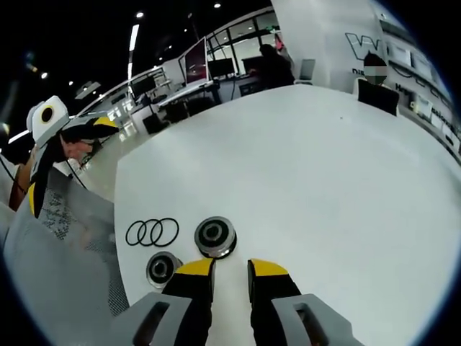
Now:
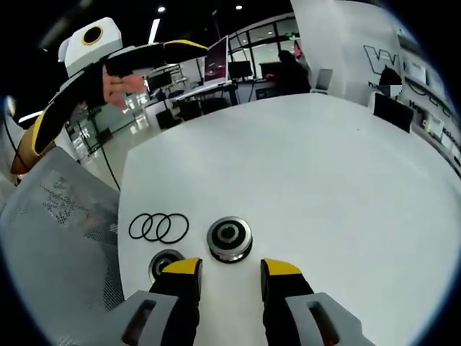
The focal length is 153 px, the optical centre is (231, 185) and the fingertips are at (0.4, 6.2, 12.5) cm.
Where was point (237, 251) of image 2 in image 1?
[222, 248]
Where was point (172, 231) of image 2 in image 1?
[164, 234]
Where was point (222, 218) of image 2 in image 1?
[208, 218]
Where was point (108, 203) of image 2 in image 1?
[103, 214]
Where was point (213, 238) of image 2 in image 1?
[200, 237]
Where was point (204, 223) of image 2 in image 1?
[192, 225]
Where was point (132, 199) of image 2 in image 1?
[125, 208]
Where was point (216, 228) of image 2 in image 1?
[202, 228]
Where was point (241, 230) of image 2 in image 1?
[224, 228]
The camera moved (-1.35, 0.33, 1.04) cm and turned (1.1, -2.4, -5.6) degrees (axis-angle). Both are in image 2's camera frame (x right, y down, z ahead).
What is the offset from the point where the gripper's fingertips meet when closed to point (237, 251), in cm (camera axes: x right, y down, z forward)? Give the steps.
In image 1: (222, 248)
Lens distortion: too large to triangulate
Depth: about 12.0 cm
Right of the camera: about 0.5 cm
Down from the camera: about 5.6 cm
Offset = (right, down, depth) - fingertips = (0.5, 5.6, 12.0) - (0.4, 6.2, 12.5) = (0.1, -0.6, -0.5) cm
Would the fingertips close on that exact spot? yes
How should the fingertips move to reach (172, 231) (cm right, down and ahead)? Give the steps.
In image 1: (164, 234)
Lens distortion: too large to triangulate
Depth: about 16.8 cm
Right of the camera: about -7.1 cm
Down from the camera: about 5.5 cm
Offset = (right, down, depth) - fingertips = (-7.1, 5.5, 16.8) - (0.4, 6.2, 12.5) = (-7.5, -0.7, 4.3) cm
Would the fingertips close on that exact spot? no
